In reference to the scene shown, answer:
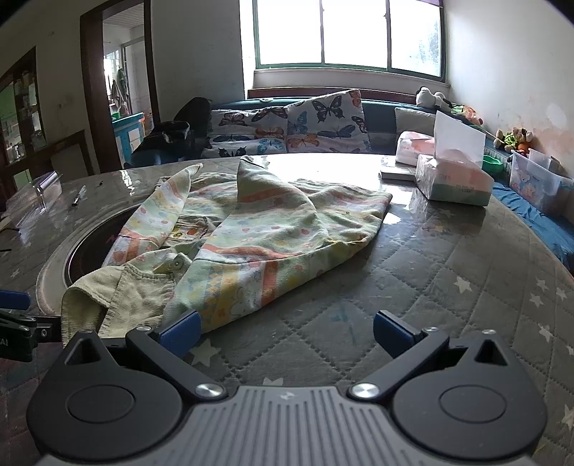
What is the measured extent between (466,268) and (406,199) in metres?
0.172

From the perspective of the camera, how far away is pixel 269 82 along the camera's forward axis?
225.9cm

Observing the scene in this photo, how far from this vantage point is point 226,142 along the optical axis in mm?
1710

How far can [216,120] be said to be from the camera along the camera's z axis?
1761 mm

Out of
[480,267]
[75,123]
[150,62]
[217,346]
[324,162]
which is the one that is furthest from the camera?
[75,123]

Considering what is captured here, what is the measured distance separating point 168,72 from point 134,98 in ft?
7.546

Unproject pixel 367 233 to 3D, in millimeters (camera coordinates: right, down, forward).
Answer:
(86, -16, 274)

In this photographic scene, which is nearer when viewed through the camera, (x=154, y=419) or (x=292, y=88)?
(x=154, y=419)

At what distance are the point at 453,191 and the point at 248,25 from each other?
2.502 metres

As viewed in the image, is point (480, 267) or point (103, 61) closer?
point (480, 267)

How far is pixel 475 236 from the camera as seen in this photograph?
0.292 metres

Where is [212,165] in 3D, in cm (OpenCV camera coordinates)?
(-16.5, -18.6, 55.6)

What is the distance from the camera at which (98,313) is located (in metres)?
0.180

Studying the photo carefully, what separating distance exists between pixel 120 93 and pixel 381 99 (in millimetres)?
3605

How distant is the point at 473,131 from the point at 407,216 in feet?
0.748

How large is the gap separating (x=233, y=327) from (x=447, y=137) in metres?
0.427

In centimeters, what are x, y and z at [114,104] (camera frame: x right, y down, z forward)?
(-249.4, -208.9, 282.4)

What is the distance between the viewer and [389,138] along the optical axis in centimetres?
179.6

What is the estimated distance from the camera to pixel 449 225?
315mm

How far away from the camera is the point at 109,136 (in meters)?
2.153

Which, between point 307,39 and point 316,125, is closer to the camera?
point 316,125

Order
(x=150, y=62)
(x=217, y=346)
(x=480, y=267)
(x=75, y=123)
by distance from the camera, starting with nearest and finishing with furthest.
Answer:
(x=217, y=346), (x=480, y=267), (x=150, y=62), (x=75, y=123)

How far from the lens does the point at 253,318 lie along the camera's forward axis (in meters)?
0.210
